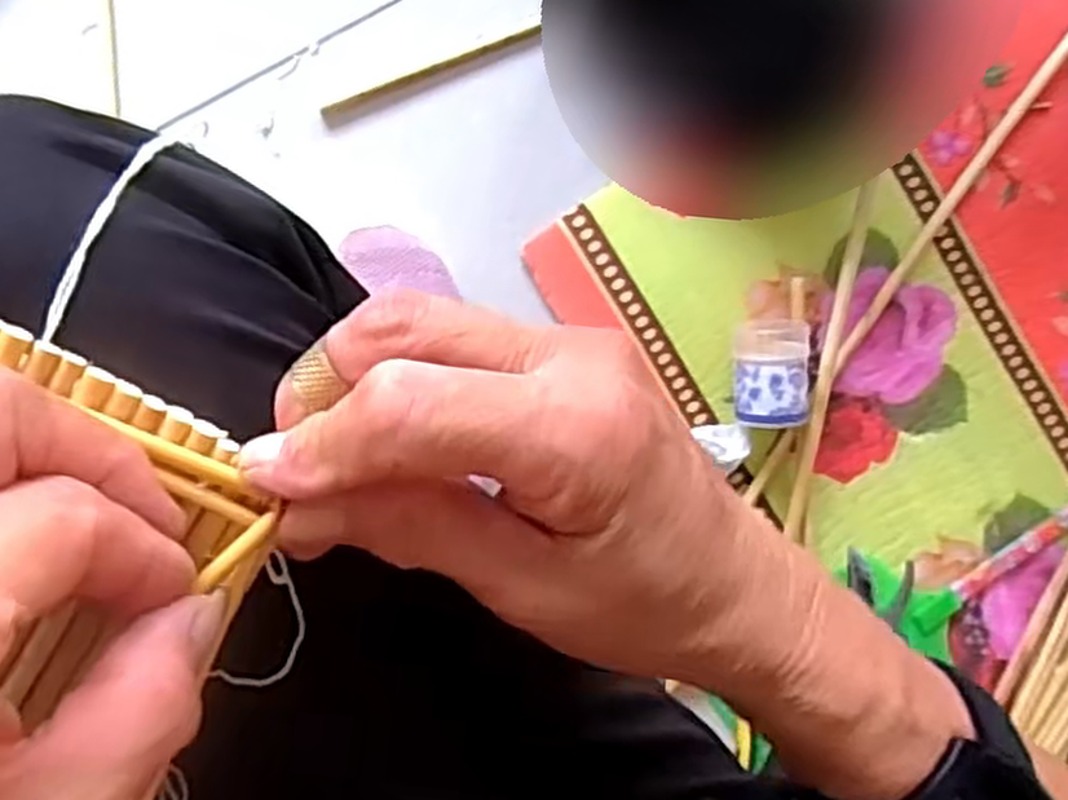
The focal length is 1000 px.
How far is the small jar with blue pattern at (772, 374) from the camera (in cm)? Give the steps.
Endpoints: (771, 317), (771, 430)
True span ≈ 7.7 cm
Span in pixels = 430 - 317 = 113 px
Depth = focal length × true span / span in pixels = 1000 × 7.7 / 113 = 68.1 cm
